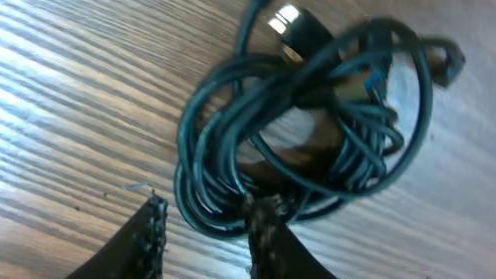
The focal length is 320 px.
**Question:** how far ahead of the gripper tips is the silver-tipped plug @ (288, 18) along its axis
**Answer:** around 0.094 m

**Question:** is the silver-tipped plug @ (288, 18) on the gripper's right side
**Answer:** yes

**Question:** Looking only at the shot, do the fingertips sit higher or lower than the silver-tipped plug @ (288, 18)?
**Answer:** lower

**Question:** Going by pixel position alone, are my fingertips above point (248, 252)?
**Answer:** yes

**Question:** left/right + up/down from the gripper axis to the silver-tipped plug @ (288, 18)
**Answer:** 0.039 m to the right; 0.038 m up

